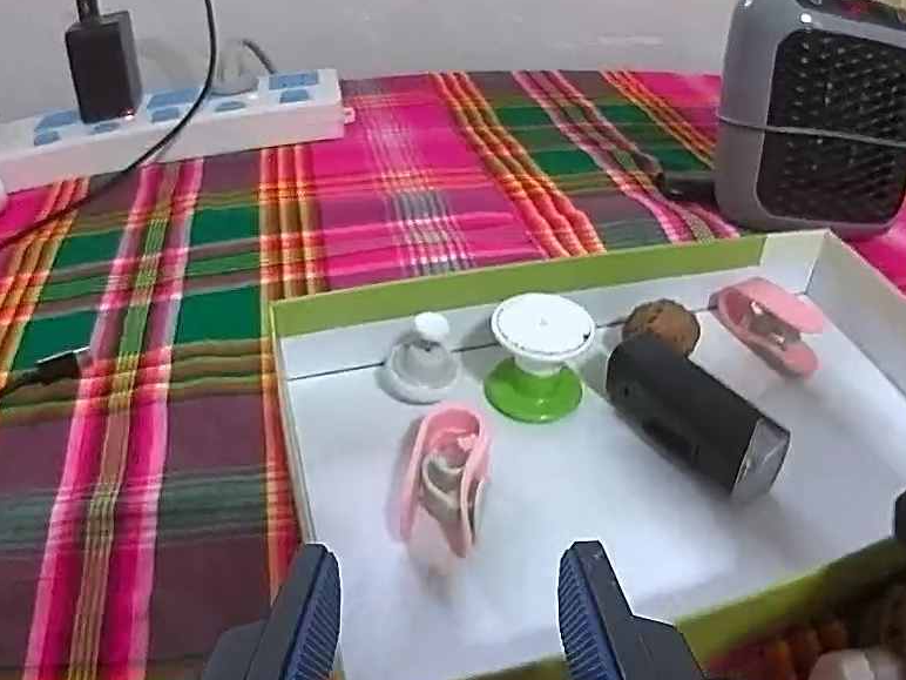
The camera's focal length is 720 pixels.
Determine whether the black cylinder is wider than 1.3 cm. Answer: Yep
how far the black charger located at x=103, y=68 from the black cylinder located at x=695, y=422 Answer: About 39.4 cm
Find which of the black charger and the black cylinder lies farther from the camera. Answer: The black charger
